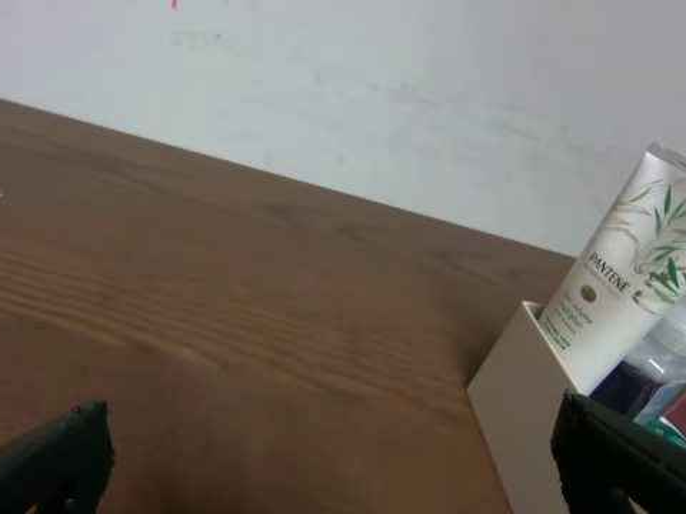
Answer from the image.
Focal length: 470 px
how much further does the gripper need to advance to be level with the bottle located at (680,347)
15.5 cm
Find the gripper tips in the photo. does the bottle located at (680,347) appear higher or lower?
higher
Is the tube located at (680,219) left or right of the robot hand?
right
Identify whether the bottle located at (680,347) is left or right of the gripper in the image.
right
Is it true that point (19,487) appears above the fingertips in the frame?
no
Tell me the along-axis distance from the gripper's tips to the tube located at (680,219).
14.7 cm
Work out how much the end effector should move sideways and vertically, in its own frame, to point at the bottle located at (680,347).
21.5 cm to the right and 9.8 cm down
